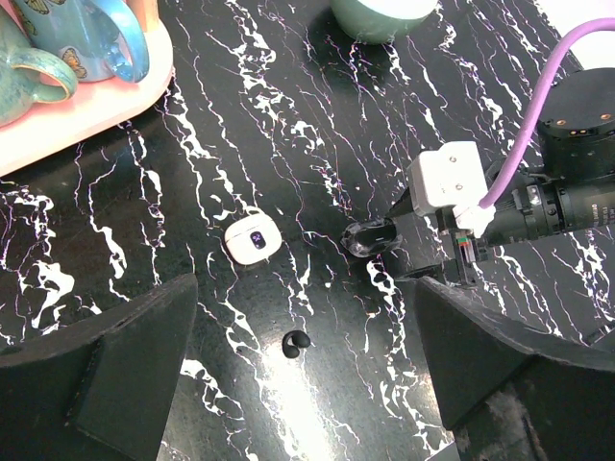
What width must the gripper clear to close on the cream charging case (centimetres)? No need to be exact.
5
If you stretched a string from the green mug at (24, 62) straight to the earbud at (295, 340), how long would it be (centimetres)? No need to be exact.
32
